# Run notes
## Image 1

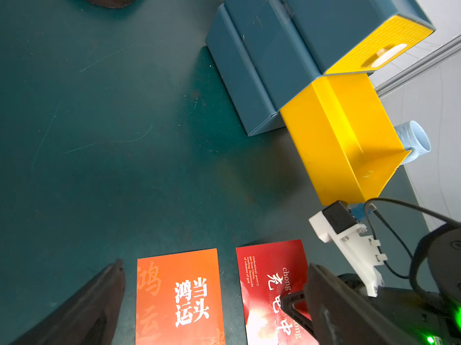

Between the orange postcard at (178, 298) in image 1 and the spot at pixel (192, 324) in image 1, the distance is 3cm.
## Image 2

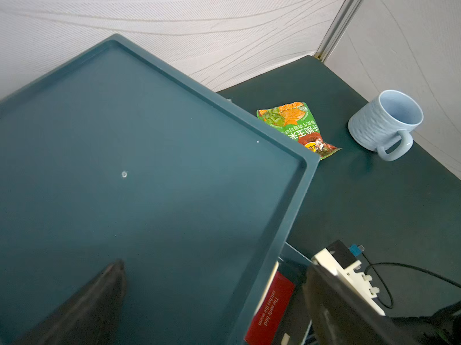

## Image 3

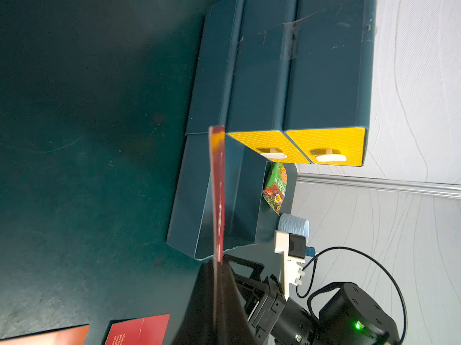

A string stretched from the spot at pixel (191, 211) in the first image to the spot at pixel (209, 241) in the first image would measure 4cm.
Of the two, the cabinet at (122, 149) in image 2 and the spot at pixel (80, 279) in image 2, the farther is the cabinet at (122, 149) in image 2.
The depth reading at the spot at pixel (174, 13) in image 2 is 30cm.
